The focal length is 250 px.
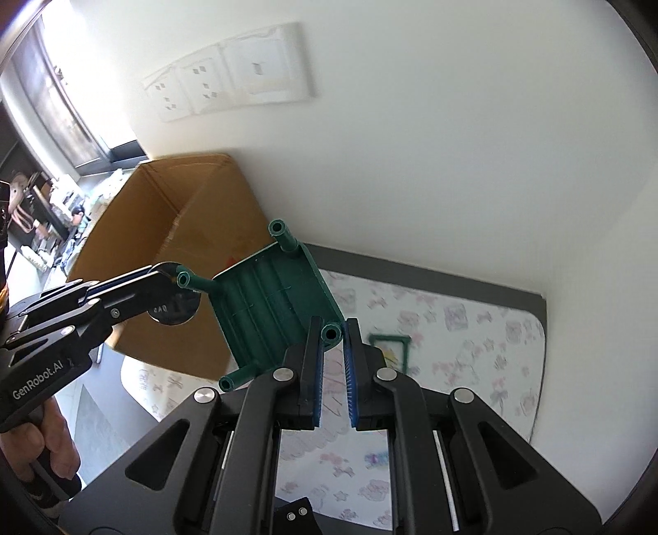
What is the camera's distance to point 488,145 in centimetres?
18.0

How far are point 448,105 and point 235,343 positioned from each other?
0.792 ft

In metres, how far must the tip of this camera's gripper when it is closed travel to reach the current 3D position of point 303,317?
0.016

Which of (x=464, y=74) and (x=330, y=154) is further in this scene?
(x=330, y=154)

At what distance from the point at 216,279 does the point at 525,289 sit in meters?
0.464

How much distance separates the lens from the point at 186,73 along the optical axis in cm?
19.1

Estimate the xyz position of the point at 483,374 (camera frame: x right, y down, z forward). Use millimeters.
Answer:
(238, 160, 302)

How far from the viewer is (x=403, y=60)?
14.4 centimetres

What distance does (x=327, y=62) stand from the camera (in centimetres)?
16.6

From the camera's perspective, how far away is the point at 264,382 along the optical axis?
73 mm

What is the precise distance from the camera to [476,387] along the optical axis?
296 millimetres

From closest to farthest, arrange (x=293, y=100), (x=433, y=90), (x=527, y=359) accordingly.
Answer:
(x=433, y=90) → (x=293, y=100) → (x=527, y=359)

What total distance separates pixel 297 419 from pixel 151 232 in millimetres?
545

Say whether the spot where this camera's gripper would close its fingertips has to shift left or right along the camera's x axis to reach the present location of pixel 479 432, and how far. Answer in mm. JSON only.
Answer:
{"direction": "right", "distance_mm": 41}

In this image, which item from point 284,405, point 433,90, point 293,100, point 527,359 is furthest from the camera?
point 527,359

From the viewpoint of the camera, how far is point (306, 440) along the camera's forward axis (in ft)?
1.002

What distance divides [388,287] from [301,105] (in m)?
0.296

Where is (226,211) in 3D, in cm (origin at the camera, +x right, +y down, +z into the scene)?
(-13.2, -7.6, 31.9)

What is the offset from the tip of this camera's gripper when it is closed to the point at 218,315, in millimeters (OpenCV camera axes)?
(-61, -9, 4)

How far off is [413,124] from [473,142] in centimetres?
6.0

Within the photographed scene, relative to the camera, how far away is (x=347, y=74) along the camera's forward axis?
17.2 cm

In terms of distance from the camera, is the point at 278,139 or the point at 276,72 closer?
the point at 276,72

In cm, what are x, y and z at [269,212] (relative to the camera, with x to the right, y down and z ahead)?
(-9.5, -9.5, 42.2)

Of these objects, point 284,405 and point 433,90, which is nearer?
point 284,405

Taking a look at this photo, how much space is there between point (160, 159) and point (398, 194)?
0.413m

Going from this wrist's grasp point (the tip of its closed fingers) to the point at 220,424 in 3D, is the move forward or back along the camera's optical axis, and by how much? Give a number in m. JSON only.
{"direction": "back", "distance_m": 0.069}

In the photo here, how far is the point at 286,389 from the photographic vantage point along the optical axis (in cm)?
7.2
